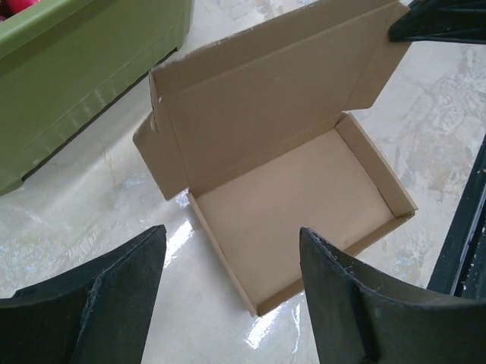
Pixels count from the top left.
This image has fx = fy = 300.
- Robot, is the box seen at (248,130) under 0.075 meters from your finger tips? Return a boolean.
- false
- Robot, is the green tub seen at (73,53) under 0.08 meters from your finger tips? Return a boolean.
- false
